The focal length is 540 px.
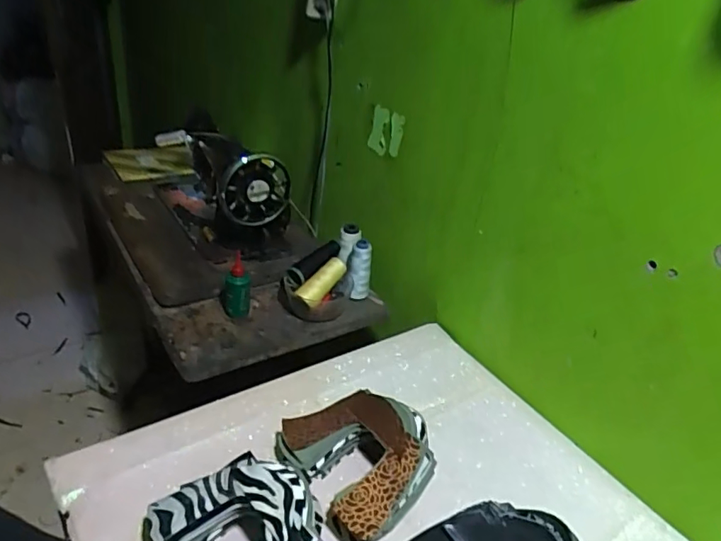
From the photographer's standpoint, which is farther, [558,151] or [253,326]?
[253,326]

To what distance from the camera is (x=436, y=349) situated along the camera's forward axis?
89.0cm

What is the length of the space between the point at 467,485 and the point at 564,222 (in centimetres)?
35.9

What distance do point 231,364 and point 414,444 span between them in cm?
34.1

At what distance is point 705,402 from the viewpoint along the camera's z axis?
59.9 centimetres

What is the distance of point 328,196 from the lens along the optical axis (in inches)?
53.85

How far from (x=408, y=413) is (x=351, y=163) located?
2.244 feet

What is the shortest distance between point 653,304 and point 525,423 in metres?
0.255

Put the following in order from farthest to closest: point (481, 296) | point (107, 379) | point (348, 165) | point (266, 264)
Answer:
point (107, 379) > point (348, 165) > point (266, 264) > point (481, 296)

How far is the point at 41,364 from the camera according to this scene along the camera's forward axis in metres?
1.754

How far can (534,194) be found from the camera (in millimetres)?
684

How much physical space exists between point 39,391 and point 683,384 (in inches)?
69.12

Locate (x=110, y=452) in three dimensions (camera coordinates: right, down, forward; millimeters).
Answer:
(-307, 223, 658)

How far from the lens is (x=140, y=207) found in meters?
1.128

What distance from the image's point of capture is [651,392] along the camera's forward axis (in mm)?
644

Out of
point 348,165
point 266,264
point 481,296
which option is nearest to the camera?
point 481,296

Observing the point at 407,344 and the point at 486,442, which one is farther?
the point at 407,344

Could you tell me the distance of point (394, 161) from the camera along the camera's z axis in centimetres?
115.8

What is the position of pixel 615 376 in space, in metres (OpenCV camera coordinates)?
(0.321, 0.133, 0.675)

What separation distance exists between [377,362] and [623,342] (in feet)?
1.181

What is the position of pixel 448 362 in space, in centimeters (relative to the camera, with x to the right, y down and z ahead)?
(14.2, 14.9, 86.3)

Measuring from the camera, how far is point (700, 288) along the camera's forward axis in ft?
1.852
